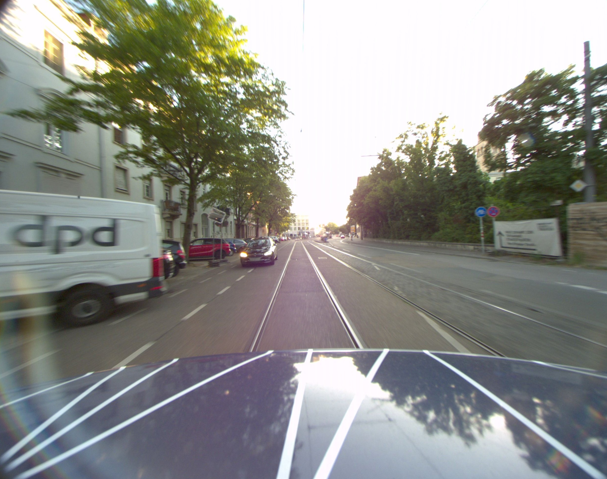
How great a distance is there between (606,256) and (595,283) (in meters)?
3.13

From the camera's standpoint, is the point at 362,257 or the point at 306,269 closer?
the point at 306,269

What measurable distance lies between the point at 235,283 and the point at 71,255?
16.0 ft

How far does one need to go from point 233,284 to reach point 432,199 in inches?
817

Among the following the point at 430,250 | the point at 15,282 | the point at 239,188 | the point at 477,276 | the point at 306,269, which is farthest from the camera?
the point at 239,188

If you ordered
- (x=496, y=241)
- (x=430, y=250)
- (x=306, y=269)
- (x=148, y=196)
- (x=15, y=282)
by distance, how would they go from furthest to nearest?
1. (x=430, y=250)
2. (x=148, y=196)
3. (x=496, y=241)
4. (x=306, y=269)
5. (x=15, y=282)

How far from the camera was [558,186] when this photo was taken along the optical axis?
11.3 metres

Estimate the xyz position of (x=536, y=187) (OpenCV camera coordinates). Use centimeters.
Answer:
(1281, -283, 1183)

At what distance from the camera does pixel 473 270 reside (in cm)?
927

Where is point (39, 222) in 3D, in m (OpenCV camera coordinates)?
(-4.75, -0.31, 4.21)

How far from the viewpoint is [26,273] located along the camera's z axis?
4.07 metres

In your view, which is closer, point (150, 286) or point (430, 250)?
point (150, 286)

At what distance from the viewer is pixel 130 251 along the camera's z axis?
16.2 feet

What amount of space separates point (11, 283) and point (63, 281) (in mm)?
588

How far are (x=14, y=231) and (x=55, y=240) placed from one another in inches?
20.7

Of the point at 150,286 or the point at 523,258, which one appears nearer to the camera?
the point at 150,286

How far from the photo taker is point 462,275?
27.5 ft

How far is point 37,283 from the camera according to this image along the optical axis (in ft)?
13.6

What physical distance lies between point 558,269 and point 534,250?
6.03 feet

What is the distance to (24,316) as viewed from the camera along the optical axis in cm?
404

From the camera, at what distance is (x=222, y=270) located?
12.4m

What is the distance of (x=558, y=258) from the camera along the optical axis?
31.9 ft

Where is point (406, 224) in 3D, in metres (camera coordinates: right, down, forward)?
(12.94, -1.88, 27.40)
